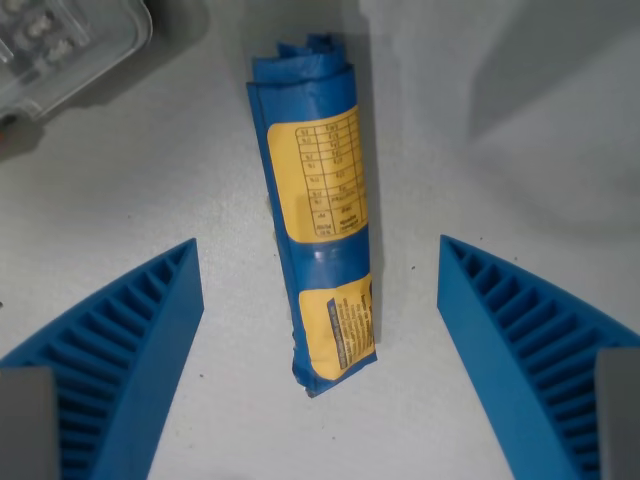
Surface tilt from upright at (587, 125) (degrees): 90°
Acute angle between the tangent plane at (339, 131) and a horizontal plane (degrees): 23°
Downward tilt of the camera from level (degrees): 64°
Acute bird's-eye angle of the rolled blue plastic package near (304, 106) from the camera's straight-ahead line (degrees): 5°
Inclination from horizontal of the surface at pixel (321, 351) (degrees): 7°
